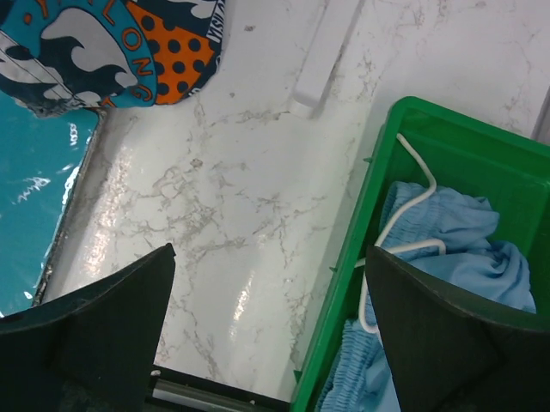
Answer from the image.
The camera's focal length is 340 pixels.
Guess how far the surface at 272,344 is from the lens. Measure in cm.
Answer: 38.2
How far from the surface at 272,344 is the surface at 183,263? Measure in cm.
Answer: 13.8
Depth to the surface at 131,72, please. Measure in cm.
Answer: 30.8
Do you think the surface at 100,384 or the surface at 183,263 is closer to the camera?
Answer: surface at 100,384
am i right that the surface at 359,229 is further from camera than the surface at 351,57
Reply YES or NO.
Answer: NO
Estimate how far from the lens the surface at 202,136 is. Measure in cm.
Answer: 36.1
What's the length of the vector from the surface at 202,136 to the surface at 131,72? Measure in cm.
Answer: 9.0
